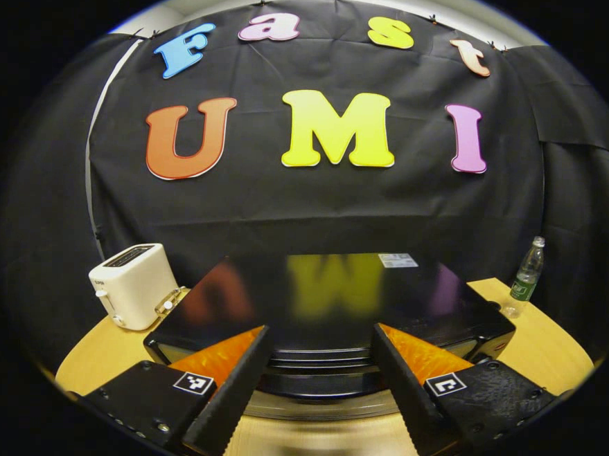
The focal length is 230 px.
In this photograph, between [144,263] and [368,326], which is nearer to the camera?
[368,326]

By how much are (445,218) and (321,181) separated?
0.389 metres

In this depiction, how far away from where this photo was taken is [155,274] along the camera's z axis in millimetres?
398

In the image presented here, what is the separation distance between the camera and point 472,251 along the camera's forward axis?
56.6 cm

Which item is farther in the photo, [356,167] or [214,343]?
[356,167]

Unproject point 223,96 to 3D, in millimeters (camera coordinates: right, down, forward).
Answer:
(-259, -455, 529)

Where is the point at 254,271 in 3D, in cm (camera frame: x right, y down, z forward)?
(-5.9, 5.7, 25.1)

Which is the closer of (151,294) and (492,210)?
(151,294)

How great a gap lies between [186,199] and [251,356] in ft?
1.874

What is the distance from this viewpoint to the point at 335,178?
22.46 inches

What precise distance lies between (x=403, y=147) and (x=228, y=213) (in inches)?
20.77

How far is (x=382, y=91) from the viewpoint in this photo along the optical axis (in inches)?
20.88

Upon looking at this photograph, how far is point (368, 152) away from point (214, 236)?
494 millimetres

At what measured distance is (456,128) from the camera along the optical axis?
511mm

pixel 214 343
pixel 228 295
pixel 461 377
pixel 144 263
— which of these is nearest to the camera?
pixel 461 377

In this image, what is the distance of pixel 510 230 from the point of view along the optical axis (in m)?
0.519

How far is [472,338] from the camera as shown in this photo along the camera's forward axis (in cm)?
10.7

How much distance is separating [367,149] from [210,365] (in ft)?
2.026

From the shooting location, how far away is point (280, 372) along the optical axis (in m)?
0.122

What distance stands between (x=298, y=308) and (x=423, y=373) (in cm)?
12.1

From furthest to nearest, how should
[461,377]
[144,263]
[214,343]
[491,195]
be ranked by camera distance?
[491,195] → [144,263] → [214,343] → [461,377]

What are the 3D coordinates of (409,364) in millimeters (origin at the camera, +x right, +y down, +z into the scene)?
(50, 76, 80)

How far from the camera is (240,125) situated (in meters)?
0.548
